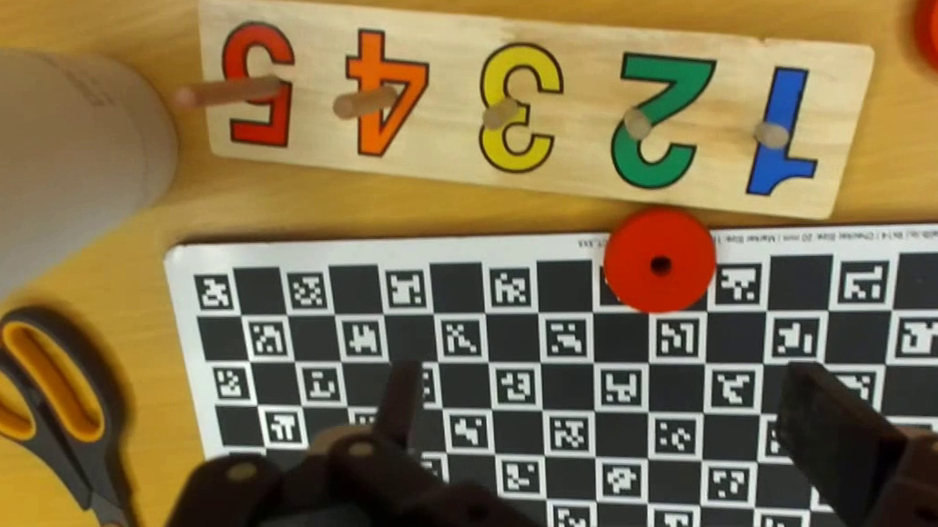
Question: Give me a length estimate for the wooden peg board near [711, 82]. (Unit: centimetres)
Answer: 19 centimetres.

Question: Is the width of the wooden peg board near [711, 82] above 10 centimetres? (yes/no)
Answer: No.

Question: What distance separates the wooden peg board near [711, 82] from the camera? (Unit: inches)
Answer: 8 inches.

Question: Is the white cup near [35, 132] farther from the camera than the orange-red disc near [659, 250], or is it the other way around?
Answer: The orange-red disc.

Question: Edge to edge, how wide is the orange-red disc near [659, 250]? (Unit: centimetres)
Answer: 4 centimetres.

